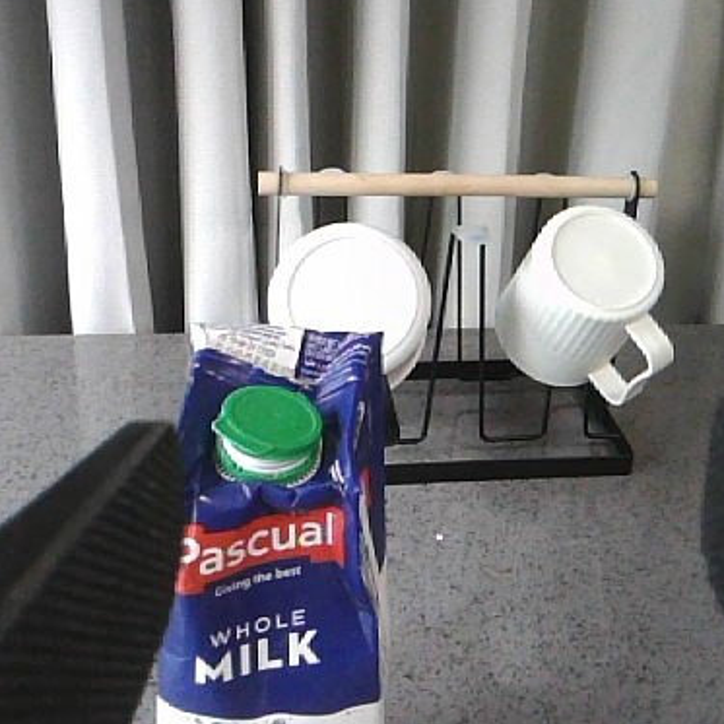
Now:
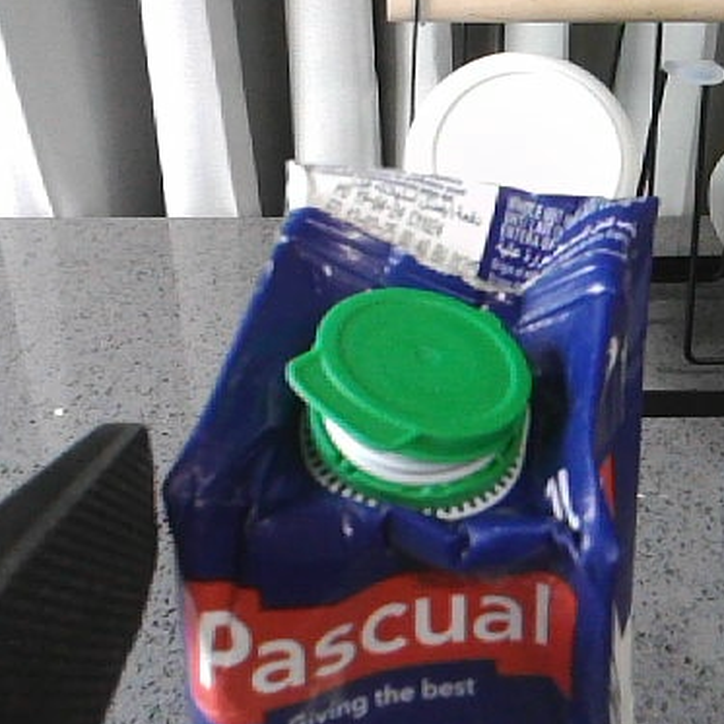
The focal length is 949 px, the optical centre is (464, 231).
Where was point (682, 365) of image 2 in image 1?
[479, 443]
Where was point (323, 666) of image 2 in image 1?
[231, 561]
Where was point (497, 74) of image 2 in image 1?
[333, 239]
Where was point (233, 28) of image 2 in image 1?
[136, 183]
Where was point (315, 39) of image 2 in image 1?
[203, 193]
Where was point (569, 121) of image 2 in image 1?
[385, 271]
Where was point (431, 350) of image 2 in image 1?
[276, 413]
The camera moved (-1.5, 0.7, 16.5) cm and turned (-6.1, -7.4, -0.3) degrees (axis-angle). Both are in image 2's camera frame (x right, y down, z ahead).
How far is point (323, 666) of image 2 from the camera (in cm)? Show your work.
Match in image 1: (231, 561)
Lens distortion: small
Without the rotation = (231, 561) rotated by (6.1, 7.4, 0.3) degrees = (361, 444)
Disparity in y = 444 − 666 = -222 px
Pixels from centre = 444 − 231 = 213 px
Depth = (focal length × move down − pixels from centre × move ahead) / disparity = (949 × 0.7 − 213 × 16.5) / (-222) = (664.3 − 3514.5) / (-222) = -2850.2 / (-222) = 12.8 cm
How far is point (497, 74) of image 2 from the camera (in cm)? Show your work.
Match in image 1: (333, 239)
Lens distortion: small
Without the rotation = (333, 239) rotated by (6.1, 7.4, 0.3) degrees = (456, 138)
Disparity in y = 138 − 74 = 64 px
Pixels from centre = 138 − 231 = -93 px
Depth = (focal length × move down − pixels from centre × move ahead) / disparity = (949 × 0.7 − (-93) × 16.5) / 64 = (664.3 − (-1534.5)) / 64 = 2198.8 / 64 = 34.4 cm
